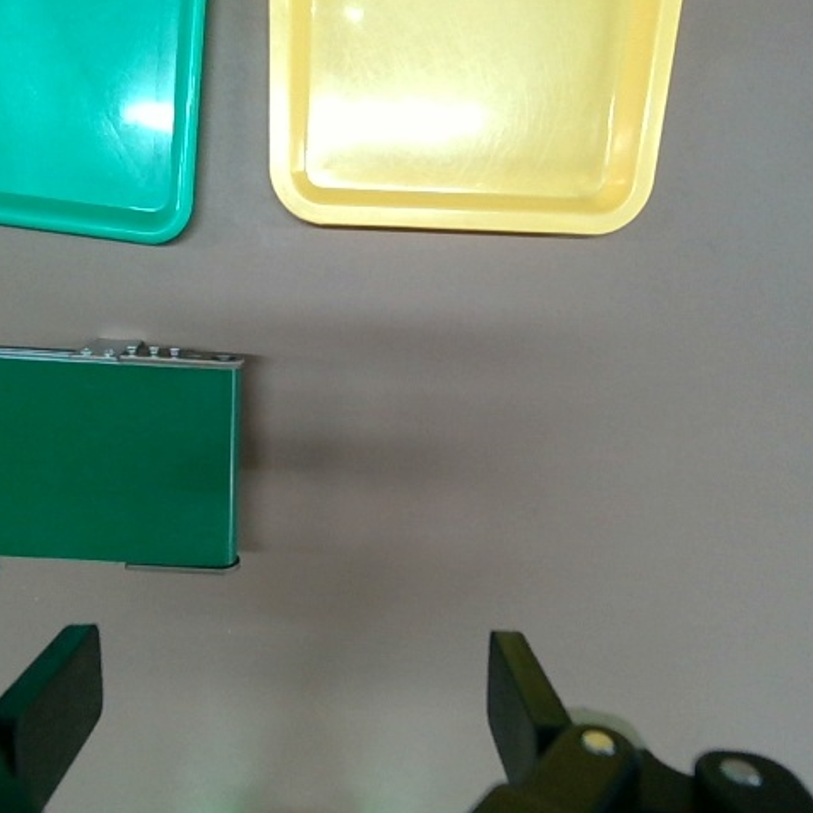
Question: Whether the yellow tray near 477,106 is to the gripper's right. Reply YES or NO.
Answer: YES

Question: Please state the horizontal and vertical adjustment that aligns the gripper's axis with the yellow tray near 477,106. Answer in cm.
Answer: The gripper should go 10.7 cm right and 23.4 cm up.

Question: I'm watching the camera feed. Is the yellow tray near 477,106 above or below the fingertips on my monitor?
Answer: In the 2D image, the yellow tray near 477,106 is above the fingertips.

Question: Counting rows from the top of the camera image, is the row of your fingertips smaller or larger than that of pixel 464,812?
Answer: The row number is smaller for the fingertips.

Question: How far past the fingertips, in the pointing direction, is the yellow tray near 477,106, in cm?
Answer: 32.7 cm from the fingertips.

